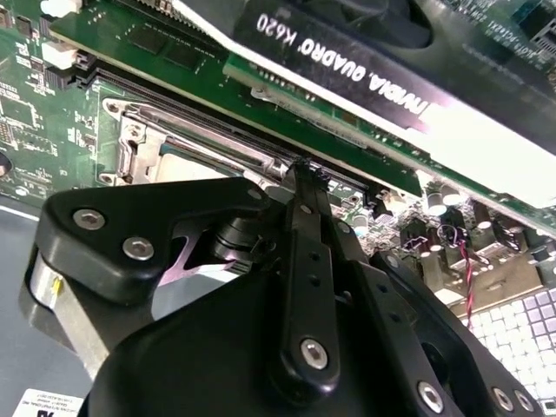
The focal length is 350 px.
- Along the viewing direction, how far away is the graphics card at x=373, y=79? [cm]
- 6 cm or so.
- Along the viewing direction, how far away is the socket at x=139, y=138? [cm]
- 16 cm or so.
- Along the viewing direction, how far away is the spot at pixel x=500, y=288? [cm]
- 18 cm or so.
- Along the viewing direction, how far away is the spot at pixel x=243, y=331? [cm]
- 7 cm or so.
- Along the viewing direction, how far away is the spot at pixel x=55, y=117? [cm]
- 17 cm or so.
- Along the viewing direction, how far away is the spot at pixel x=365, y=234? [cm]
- 21 cm or so.
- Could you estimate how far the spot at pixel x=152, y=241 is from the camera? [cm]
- Around 8 cm.
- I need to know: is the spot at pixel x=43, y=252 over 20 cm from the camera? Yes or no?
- No.
